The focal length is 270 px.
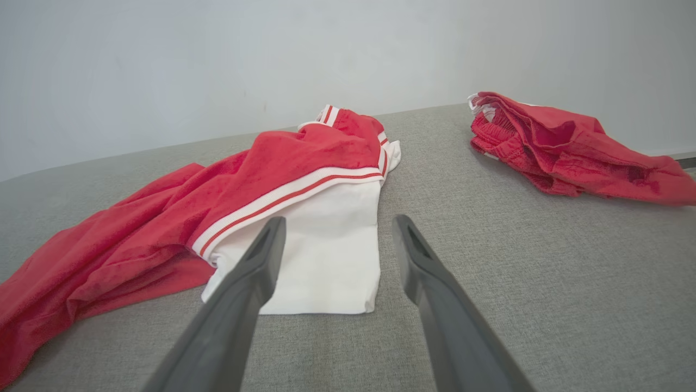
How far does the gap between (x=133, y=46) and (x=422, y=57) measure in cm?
58.5

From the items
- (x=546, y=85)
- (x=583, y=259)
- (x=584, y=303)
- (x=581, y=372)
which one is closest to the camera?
(x=581, y=372)

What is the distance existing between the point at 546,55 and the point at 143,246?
777 mm

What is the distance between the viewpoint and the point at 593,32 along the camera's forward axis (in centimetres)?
52.8

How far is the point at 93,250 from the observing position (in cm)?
17.8

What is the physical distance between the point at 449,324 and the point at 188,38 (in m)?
0.67

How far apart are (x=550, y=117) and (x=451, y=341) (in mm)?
251

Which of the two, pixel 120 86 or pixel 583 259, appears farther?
pixel 120 86

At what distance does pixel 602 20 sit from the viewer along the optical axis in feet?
1.69

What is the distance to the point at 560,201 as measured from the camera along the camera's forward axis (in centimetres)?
22.5

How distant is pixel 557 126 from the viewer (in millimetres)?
207

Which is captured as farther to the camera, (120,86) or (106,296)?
(120,86)

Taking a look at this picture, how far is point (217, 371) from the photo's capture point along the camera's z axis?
0.179 feet

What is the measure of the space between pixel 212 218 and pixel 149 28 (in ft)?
1.80

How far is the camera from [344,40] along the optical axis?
0.52 meters

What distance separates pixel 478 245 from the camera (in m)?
0.20

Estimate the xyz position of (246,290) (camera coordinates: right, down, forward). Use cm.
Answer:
(-2.9, 2.1, 7.4)

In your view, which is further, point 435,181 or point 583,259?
point 435,181

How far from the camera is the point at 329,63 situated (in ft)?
1.79

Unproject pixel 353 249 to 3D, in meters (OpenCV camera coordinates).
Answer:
(0.004, 0.026, 0.206)

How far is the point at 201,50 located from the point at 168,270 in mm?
520

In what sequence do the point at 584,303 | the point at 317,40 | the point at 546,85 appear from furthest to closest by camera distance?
the point at 546,85 → the point at 317,40 → the point at 584,303

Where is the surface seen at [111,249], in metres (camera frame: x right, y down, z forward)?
(-0.170, 0.024, 0.184)
